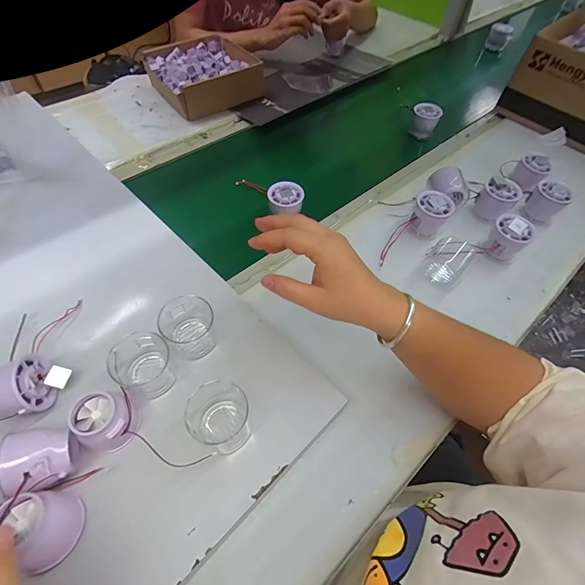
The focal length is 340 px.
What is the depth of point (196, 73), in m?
0.74
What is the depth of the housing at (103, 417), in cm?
33.0
